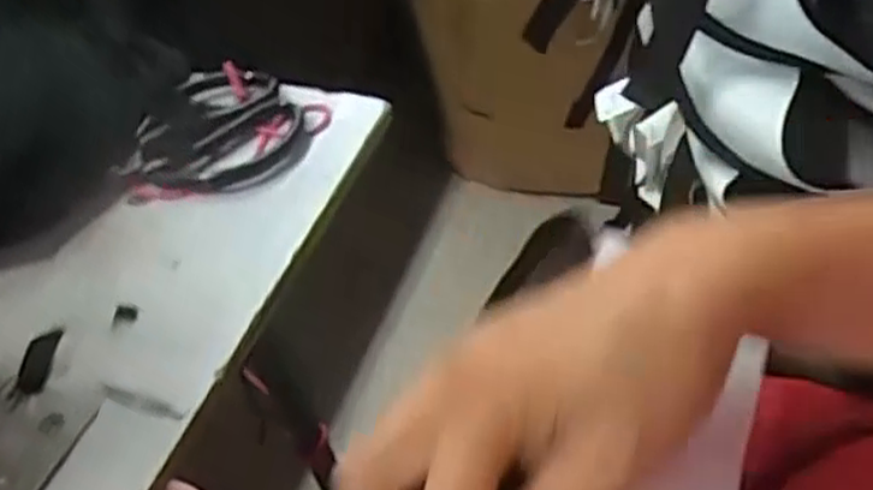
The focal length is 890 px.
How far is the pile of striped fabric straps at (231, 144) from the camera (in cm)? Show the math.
Opposite edges: (120, 174), (328, 106)
Actual size: about 13.7 cm
Size in pixels = sqrt((328 - 120)^2 + (174 - 106)^2) = 219 px
Depth = focal length * actual size / size in pixels = 890 * 13.7 / 219 = 55.7 cm
